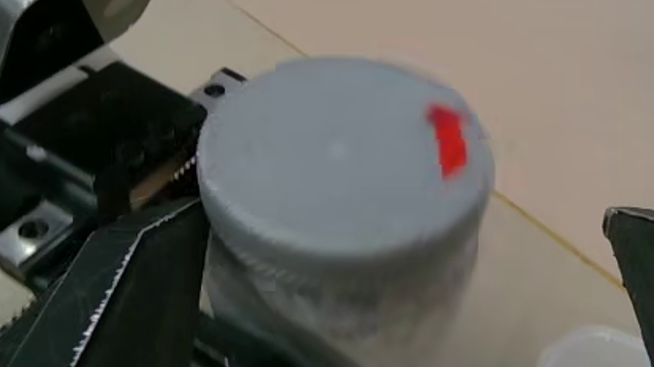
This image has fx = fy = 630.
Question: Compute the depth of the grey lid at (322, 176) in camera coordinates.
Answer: The camera is 94 millimeters from the grey lid at (322, 176).

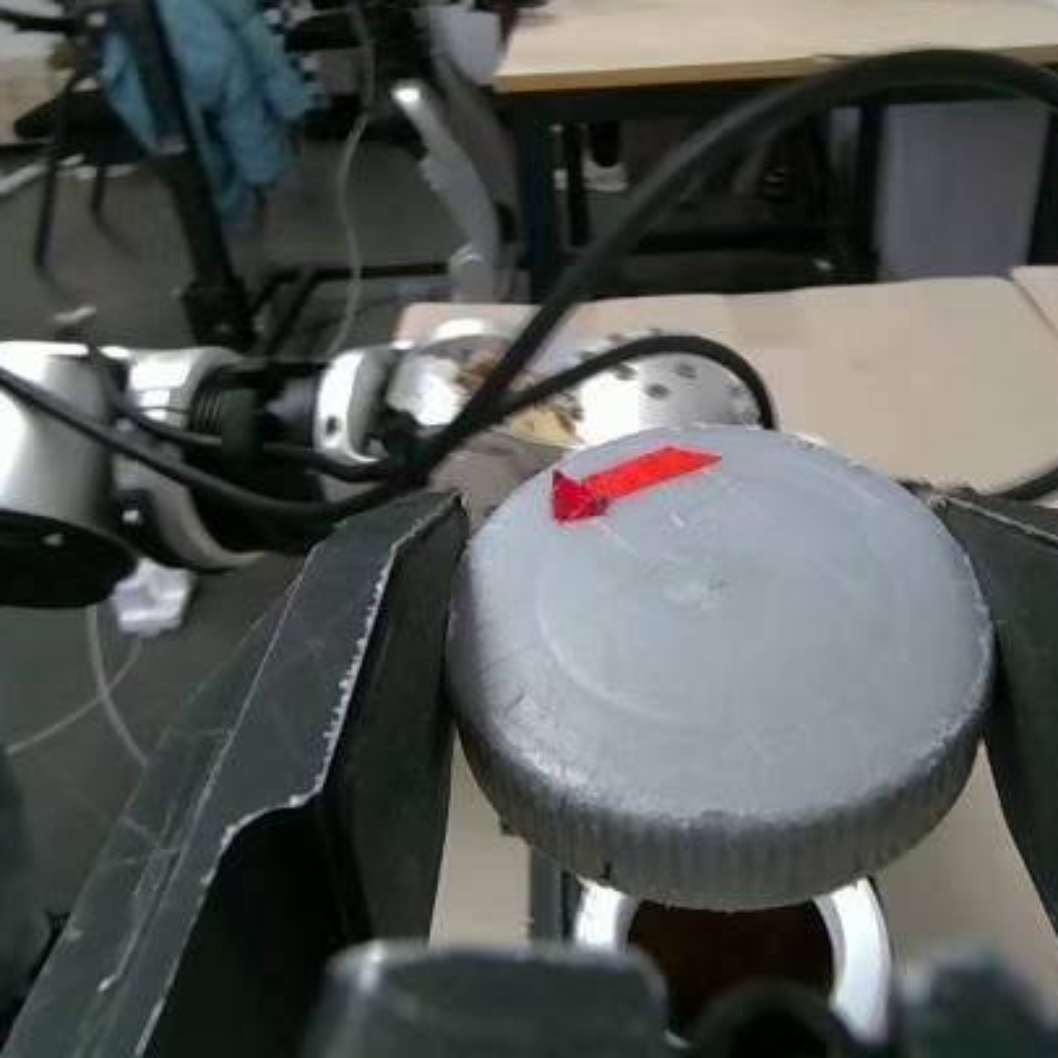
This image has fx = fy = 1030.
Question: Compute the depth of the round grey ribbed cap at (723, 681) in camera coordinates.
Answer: The camera is 81 millimeters from the round grey ribbed cap at (723, 681).

